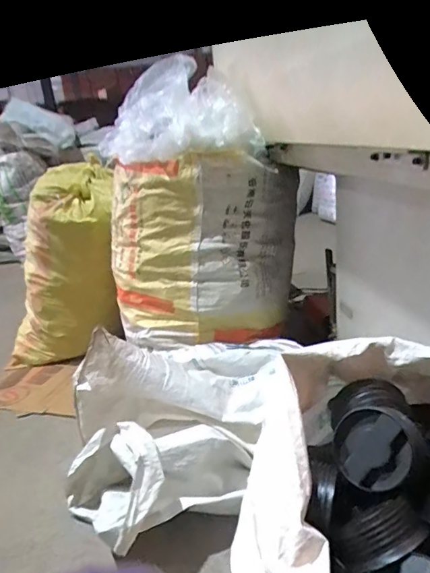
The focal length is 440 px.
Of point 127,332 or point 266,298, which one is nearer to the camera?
point 266,298

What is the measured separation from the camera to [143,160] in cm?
124.0

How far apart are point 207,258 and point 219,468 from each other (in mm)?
543

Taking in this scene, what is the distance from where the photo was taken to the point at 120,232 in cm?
135.9

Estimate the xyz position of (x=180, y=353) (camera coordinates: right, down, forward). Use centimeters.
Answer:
(-9.2, 18.2, 119.8)

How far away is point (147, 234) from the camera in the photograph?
1.258 metres

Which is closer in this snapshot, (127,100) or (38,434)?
(127,100)

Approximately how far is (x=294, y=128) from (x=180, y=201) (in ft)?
1.137

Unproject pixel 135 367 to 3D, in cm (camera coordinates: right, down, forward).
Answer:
(-18.1, 18.4, 100.1)

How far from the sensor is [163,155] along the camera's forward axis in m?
1.204

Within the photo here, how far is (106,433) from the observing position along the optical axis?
102.9 cm

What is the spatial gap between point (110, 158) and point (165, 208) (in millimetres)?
386

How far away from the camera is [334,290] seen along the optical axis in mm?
1270

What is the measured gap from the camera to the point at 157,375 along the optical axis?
1014mm

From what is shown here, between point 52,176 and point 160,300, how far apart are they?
0.636 m

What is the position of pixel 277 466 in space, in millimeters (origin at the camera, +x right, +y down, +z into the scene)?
(54, 154, 379)

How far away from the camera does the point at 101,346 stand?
3.266ft

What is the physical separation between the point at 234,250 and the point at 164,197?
0.785ft

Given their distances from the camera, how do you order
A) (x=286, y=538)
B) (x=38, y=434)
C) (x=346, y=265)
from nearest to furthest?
(x=286, y=538), (x=346, y=265), (x=38, y=434)

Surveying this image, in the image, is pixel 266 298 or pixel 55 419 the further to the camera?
pixel 55 419

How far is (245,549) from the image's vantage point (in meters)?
0.356

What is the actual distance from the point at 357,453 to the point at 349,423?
0.027 metres

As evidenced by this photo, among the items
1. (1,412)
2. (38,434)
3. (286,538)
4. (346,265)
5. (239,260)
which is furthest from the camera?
(1,412)
